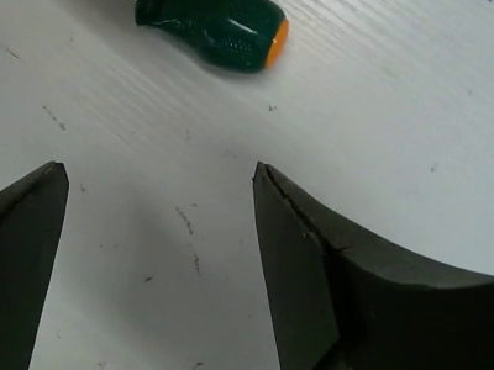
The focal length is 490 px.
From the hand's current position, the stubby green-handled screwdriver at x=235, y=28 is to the right.
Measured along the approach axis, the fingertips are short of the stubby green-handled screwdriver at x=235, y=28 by sixty-three millimetres.
